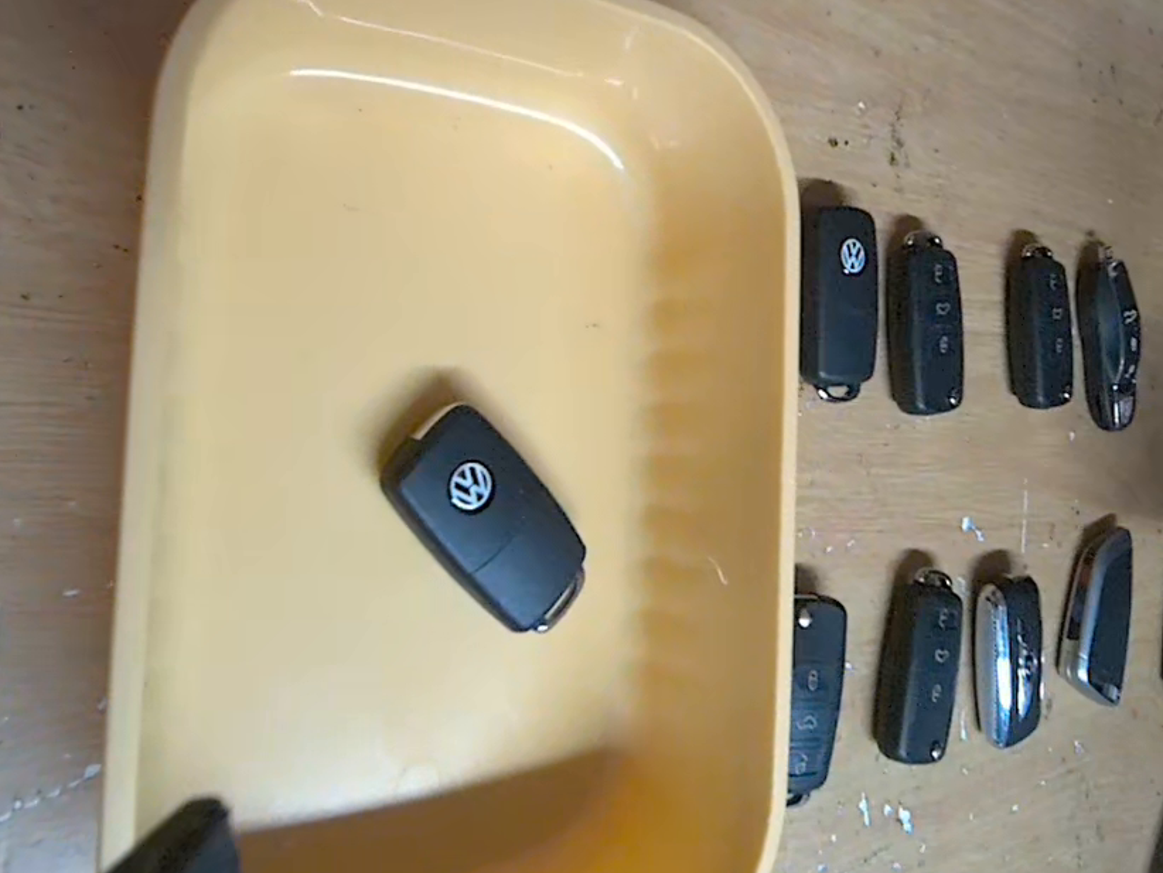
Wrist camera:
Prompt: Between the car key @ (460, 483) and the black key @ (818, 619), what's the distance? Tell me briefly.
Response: Around 0.15 m, point to point.

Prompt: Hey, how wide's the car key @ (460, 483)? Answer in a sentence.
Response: It's about 0.03 m across.

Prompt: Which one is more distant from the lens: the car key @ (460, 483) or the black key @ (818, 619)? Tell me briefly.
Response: Farther: the black key

